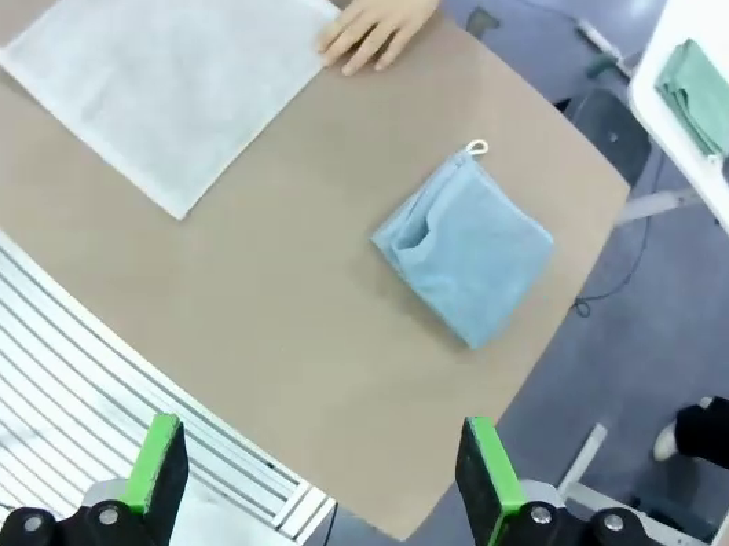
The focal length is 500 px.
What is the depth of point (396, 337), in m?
0.572
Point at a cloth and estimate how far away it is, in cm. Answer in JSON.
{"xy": [178, 50], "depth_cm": 55.7}
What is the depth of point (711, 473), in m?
1.683
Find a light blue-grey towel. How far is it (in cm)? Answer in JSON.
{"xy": [458, 242], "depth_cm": 57.2}
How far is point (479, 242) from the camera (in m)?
0.577
